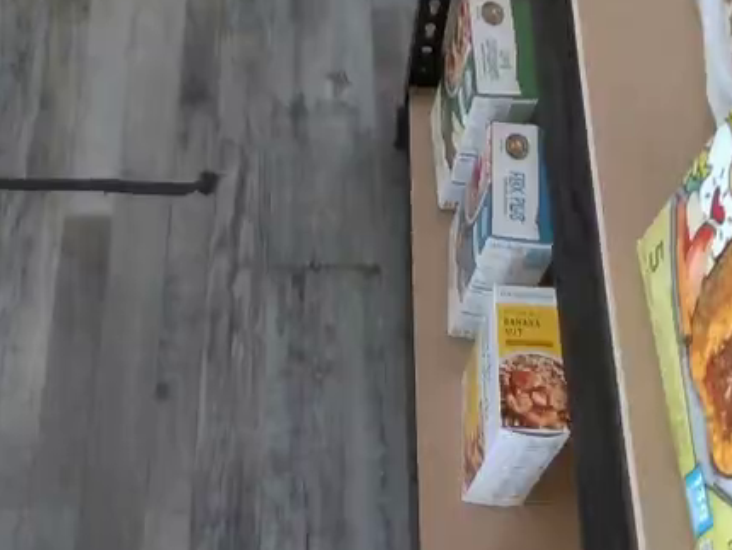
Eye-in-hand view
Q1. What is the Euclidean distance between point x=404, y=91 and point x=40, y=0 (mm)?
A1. 531 mm

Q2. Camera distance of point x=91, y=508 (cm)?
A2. 103.7 cm

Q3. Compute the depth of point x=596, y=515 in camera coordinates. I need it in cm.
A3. 35.9 cm

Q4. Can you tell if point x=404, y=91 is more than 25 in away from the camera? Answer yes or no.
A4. yes

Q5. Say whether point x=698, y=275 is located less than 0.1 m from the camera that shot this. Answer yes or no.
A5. no

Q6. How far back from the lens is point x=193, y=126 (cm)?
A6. 128.8 cm

